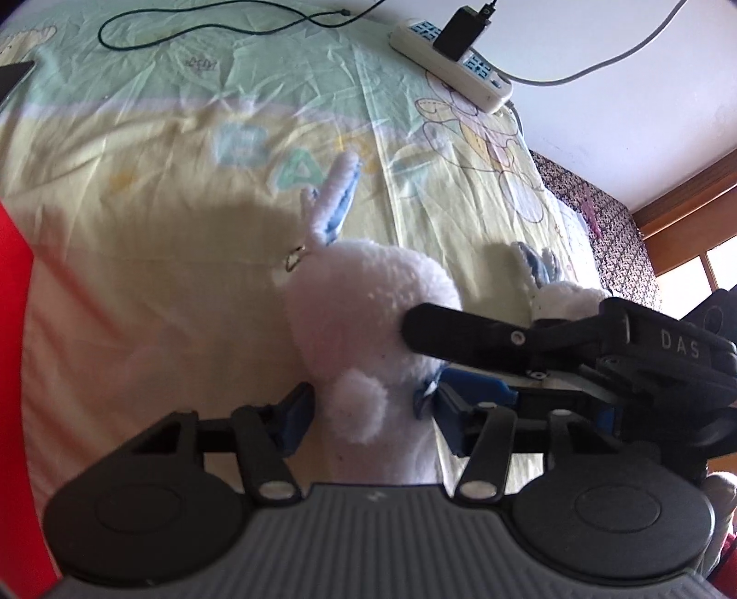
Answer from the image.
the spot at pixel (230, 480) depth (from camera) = 5.2in
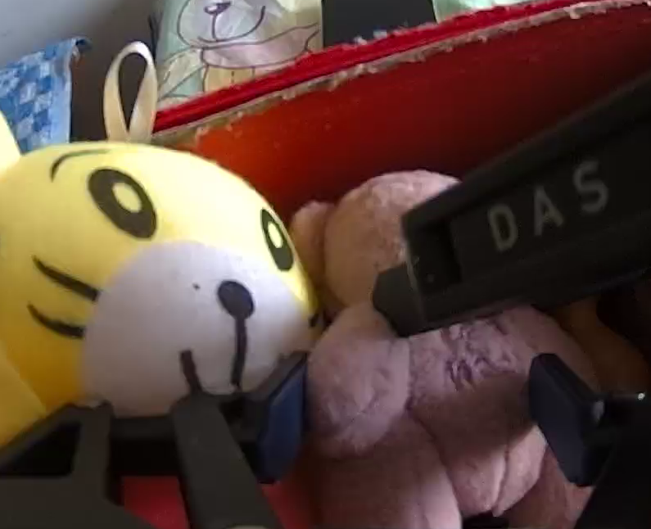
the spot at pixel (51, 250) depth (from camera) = 4.5in
